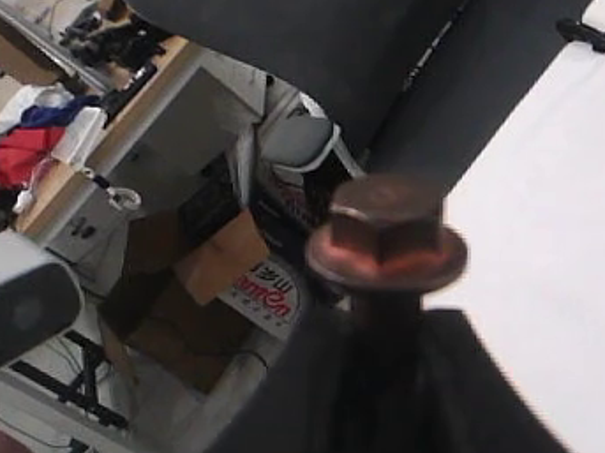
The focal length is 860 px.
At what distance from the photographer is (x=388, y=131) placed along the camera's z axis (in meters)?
1.582

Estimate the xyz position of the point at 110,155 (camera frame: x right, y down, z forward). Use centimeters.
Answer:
(-36.6, -13.7, 169.7)

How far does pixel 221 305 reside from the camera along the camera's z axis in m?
2.243

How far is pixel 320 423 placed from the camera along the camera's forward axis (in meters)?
0.088

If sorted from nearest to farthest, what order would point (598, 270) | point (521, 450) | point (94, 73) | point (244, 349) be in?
point (521, 450) < point (598, 270) < point (94, 73) < point (244, 349)

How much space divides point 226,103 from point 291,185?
0.501m

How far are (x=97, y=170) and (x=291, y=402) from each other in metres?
1.645

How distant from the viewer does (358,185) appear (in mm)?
106

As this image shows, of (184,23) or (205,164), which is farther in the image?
(205,164)

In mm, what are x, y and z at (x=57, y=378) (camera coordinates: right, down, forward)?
(-721, 442, 2740)

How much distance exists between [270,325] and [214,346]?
19.3 centimetres

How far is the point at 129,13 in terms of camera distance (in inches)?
81.44

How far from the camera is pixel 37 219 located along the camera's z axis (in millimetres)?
1646

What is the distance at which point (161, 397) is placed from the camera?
98.94 inches

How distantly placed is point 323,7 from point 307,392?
1457 mm

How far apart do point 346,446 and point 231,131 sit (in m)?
2.476

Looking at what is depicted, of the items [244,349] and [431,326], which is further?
[244,349]

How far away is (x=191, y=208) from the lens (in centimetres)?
226.5

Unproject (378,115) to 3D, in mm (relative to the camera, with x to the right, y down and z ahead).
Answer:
(141, -207, 1604)

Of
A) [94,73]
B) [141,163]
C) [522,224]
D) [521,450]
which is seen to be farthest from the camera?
[141,163]

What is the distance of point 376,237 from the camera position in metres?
0.099

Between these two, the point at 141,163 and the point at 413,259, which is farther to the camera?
the point at 141,163

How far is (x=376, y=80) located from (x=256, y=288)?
72.5 cm
